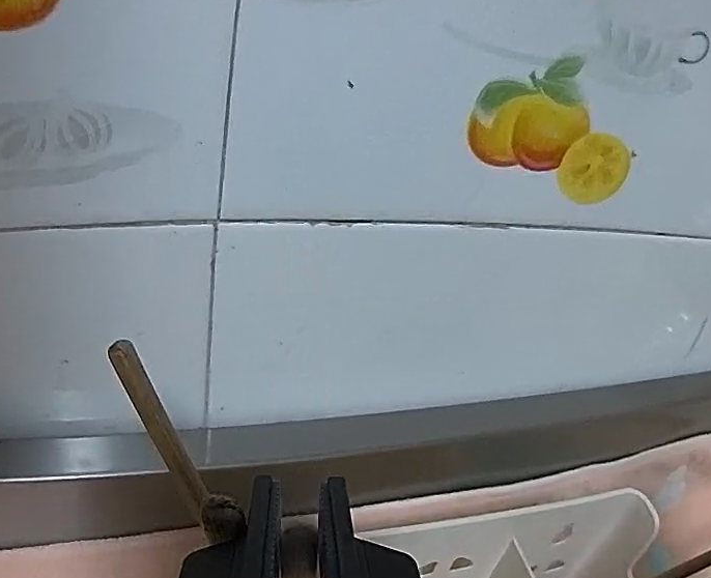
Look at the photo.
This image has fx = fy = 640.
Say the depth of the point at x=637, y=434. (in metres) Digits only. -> 0.394
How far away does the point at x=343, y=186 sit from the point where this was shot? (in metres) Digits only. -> 0.255
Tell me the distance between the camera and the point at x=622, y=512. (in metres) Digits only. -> 0.272
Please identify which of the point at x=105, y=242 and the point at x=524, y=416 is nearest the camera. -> point at x=105, y=242
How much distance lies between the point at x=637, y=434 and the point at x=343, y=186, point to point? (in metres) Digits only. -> 0.277
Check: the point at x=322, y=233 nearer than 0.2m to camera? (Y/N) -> N
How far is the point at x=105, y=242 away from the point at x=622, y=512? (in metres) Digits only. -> 0.259
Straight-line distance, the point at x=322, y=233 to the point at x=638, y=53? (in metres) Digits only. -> 0.171
